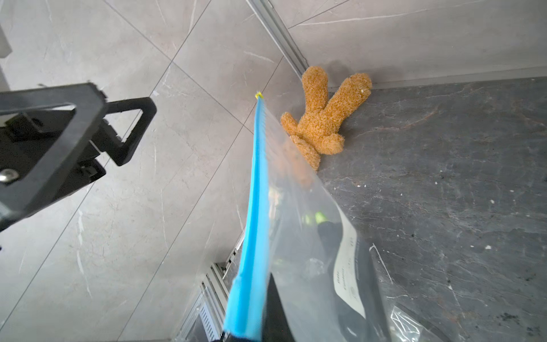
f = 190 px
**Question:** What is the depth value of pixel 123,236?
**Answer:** 51.8 centimeters.

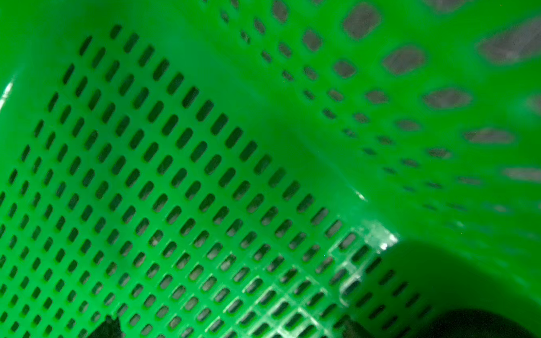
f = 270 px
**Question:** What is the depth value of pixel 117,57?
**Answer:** 10.2 centimeters.

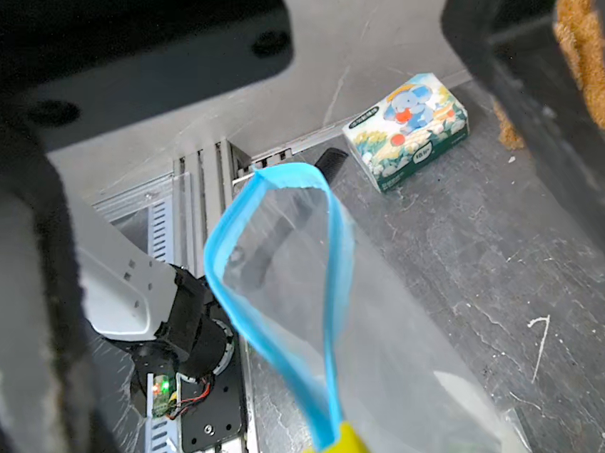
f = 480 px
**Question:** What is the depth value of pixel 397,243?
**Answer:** 57.3 centimeters.

